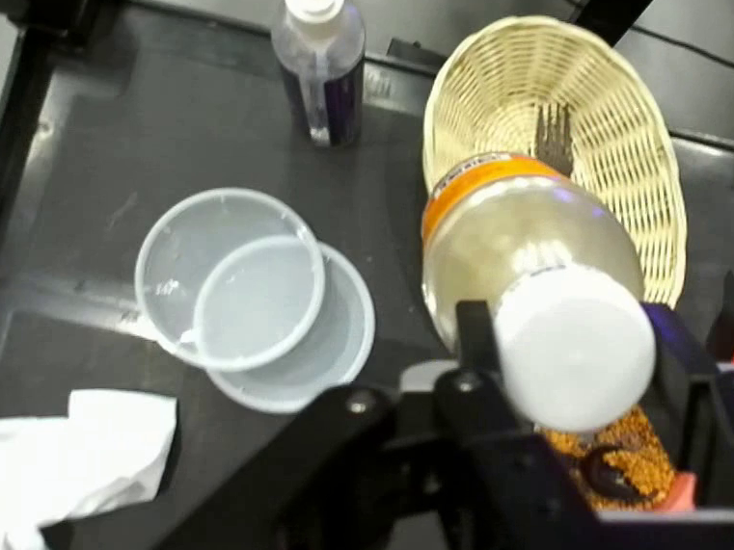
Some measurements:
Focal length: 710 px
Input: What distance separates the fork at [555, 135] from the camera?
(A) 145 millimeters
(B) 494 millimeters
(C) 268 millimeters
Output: (B)
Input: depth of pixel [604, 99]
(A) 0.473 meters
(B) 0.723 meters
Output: (A)
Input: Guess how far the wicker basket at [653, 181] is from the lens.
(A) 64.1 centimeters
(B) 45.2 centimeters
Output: (B)
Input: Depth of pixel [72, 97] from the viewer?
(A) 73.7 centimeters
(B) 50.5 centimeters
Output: (B)
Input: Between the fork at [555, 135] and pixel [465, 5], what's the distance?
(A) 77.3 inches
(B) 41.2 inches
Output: (B)
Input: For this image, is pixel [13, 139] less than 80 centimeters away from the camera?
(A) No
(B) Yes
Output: (B)
